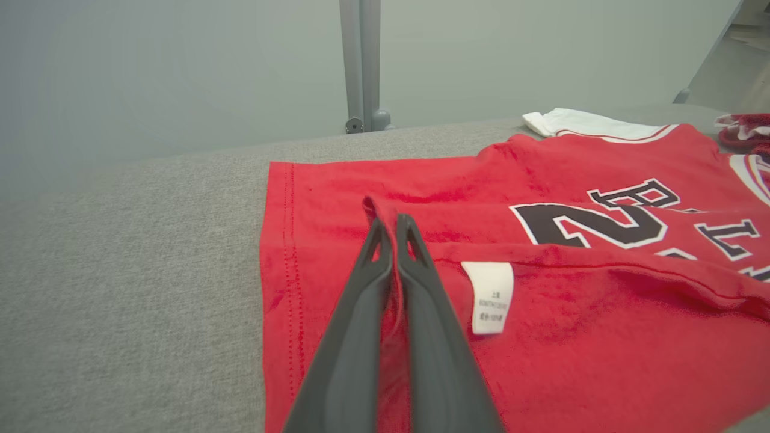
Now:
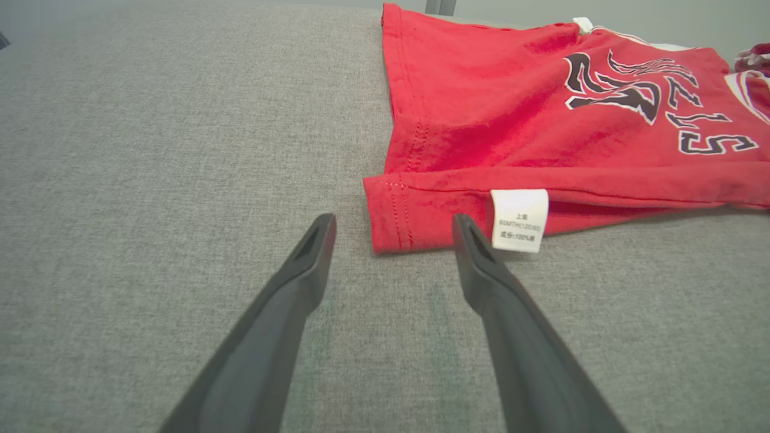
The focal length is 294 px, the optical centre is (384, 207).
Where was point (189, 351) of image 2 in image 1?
out of view
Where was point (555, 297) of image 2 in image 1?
out of view
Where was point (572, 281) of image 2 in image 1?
out of view
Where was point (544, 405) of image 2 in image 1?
on the gripper
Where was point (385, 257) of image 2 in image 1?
out of view
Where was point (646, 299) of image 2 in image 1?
out of view
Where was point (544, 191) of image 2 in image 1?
moved
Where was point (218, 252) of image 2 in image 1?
out of view
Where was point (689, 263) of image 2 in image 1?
out of view
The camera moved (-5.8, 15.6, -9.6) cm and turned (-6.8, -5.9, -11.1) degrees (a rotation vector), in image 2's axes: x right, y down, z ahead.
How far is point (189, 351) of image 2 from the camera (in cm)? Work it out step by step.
Same point in image 1: out of view, so can't triangulate
Depth by eye: about 11.0 cm
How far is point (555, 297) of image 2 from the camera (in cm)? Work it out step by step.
Same point in image 1: out of view, so can't triangulate
Depth by eye: about 13.3 cm
